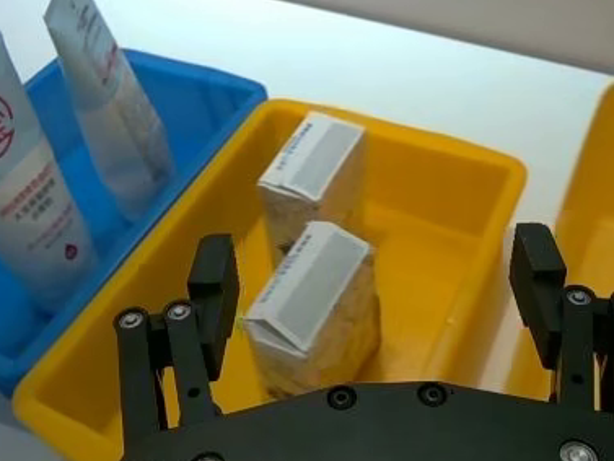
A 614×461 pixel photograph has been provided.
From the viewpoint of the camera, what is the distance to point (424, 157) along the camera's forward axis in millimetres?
381

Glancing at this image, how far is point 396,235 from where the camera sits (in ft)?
1.373

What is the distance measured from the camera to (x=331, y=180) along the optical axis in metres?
0.322

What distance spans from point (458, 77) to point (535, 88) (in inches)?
2.49

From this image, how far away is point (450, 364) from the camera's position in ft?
0.979

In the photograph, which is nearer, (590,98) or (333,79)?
(590,98)

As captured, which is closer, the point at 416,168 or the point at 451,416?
the point at 451,416

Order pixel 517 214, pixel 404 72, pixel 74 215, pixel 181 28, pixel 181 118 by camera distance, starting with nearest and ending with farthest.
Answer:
pixel 74 215
pixel 517 214
pixel 181 118
pixel 404 72
pixel 181 28

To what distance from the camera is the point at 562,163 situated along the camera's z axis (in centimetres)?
44.9

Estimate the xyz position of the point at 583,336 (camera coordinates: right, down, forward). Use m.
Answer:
(0.064, 0.025, 0.146)

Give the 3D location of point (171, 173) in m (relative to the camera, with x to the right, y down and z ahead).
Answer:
(-0.090, -0.039, 0.436)

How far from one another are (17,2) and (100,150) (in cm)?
40.1

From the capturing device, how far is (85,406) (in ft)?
1.112

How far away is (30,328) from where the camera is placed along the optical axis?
413 millimetres

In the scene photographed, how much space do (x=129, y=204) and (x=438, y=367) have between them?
0.777 feet

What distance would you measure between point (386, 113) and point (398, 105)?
13 millimetres

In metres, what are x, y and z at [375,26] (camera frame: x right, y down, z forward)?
(0.064, -0.191, 0.584)

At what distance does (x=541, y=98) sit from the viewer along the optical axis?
1.623 ft

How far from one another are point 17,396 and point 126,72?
0.187m

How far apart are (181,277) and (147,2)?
1.308ft

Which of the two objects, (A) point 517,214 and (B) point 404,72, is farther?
(B) point 404,72

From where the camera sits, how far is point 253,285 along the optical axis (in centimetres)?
41.3

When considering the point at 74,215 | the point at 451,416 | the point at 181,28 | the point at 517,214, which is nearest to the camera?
the point at 451,416
